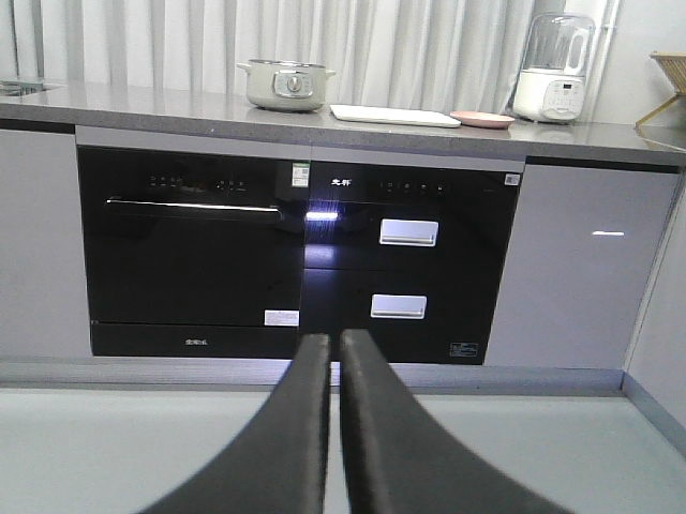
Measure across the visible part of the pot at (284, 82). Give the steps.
Actual span ≈ 13.7 cm
Edges: (283, 109), (286, 61)
Apparent span = √((286 - 283)² + (109 - 61)²) = 48 px
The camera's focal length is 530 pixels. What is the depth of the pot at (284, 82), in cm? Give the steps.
Depth = focal length · actual span / apparent span = 530 · 13.7 / 48 = 151.3 cm
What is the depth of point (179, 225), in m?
1.445
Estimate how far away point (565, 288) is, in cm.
162.4
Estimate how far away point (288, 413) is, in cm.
8.2
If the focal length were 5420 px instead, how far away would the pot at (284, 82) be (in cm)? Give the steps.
Depth = focal length · actual span / apparent span = 5420 · 13.7 / 48 = 1547.0 cm
